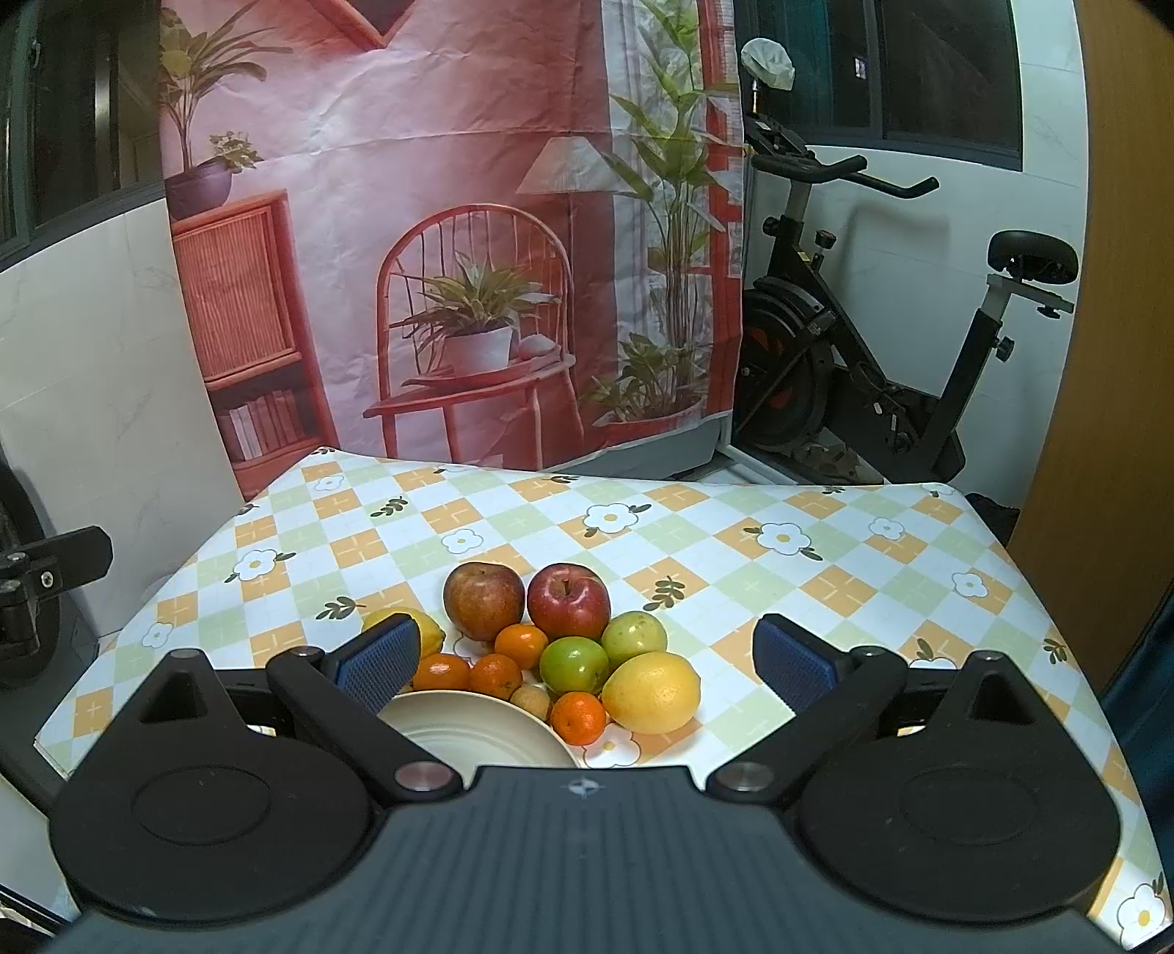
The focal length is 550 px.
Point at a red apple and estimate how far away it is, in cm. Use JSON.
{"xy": [569, 601], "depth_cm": 39.9}
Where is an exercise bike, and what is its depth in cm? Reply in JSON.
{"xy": [808, 372], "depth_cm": 132.9}
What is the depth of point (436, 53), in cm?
72.9
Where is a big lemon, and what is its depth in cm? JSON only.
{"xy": [654, 693], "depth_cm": 32.4}
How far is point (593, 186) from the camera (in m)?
1.016
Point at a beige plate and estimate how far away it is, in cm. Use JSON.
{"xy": [470, 730], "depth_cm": 34.6}
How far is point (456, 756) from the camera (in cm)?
32.9
